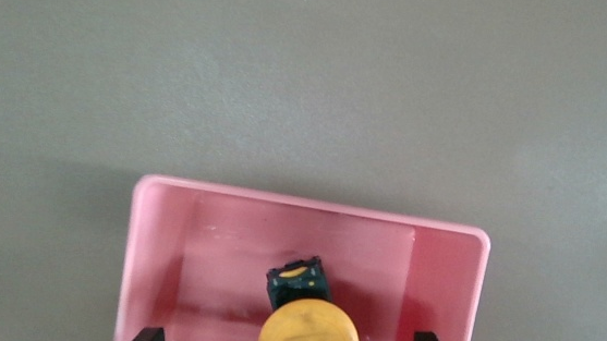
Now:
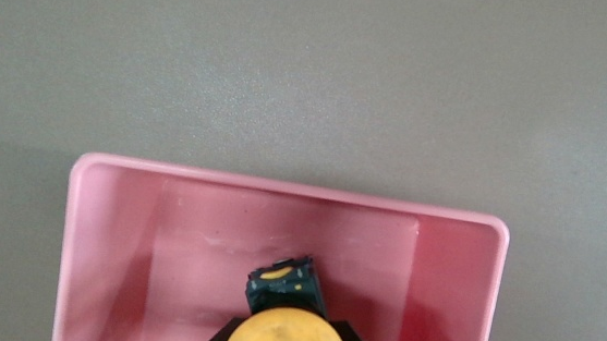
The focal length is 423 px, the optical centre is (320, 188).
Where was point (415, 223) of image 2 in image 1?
[412, 232]
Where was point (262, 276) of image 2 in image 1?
[280, 274]
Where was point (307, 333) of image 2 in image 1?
[328, 318]
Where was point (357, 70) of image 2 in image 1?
[363, 97]
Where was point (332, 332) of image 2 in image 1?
[347, 318]
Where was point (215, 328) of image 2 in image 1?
[237, 318]
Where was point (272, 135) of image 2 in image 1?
[289, 153]
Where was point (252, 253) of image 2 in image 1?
[269, 255]
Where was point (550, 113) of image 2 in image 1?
[529, 136]
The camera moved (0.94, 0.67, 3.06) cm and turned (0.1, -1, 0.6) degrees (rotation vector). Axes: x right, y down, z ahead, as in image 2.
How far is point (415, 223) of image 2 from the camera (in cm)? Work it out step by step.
Same point in image 1: (412, 232)
Lens distortion: small
Without the rotation = (412, 232) rotated by (-0.1, 1, -0.6) degrees = (420, 232)
Shift in y = 232 − 223 = 9 px, too small to triangulate
Depth ≈ 21.3 cm
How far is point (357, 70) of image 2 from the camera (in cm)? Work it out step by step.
Same point in image 1: (363, 97)
Lens distortion: small
Without the rotation = (363, 97) rotated by (-0.1, 1, -0.6) degrees = (370, 97)
Shift in y = 97 − 70 = 27 px
Pixels from centre = 97 − 188 = -91 px
Depth = (focal length × move down − pixels from centre × move ahead) / shift = (423 × 0.67 − (-91) × 3.06) / 27 = (283.41 − (-278.46)) / 27 = 561.87 / 27 = 20.8 cm
